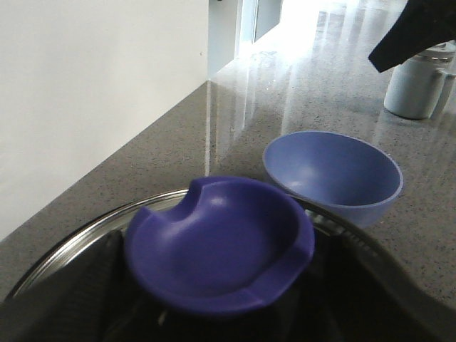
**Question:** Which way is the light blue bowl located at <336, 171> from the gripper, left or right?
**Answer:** Right

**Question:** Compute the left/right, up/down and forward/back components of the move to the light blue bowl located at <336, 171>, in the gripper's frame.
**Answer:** Right by 144 mm, then down by 104 mm, then forward by 318 mm

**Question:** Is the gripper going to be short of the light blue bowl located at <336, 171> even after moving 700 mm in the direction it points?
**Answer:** No

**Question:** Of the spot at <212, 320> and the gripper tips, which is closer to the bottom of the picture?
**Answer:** The spot at <212, 320>

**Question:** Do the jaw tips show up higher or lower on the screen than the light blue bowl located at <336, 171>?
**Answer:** Lower

